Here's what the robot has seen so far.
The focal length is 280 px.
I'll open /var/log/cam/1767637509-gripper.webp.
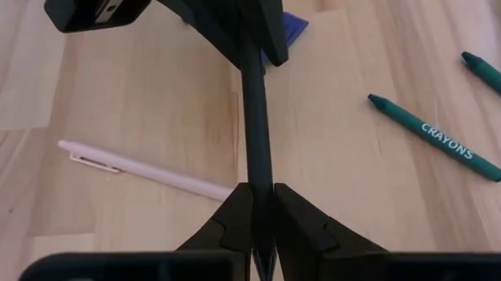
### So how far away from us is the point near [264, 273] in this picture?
98 millimetres

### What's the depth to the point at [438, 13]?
212 millimetres

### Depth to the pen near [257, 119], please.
113 millimetres

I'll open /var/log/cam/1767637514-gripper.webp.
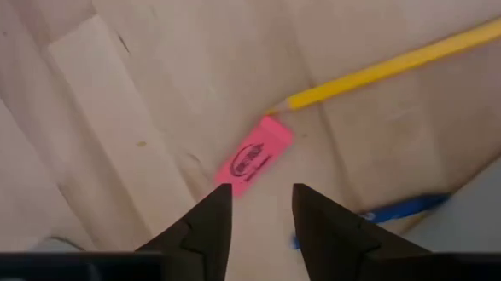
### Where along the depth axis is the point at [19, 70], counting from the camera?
165 millimetres

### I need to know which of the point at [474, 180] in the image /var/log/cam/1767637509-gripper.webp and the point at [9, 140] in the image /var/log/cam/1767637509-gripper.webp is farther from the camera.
The point at [9, 140] in the image /var/log/cam/1767637509-gripper.webp

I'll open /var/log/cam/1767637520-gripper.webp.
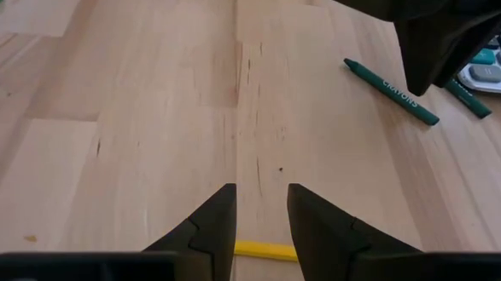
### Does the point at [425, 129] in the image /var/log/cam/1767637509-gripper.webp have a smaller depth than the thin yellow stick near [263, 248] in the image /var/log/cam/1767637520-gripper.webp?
No

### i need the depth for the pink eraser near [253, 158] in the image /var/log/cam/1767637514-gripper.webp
154 millimetres

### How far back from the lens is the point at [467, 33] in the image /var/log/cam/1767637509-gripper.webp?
204 millimetres

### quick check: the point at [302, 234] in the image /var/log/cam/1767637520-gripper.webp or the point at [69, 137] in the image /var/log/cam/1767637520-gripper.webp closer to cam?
The point at [302, 234] in the image /var/log/cam/1767637520-gripper.webp

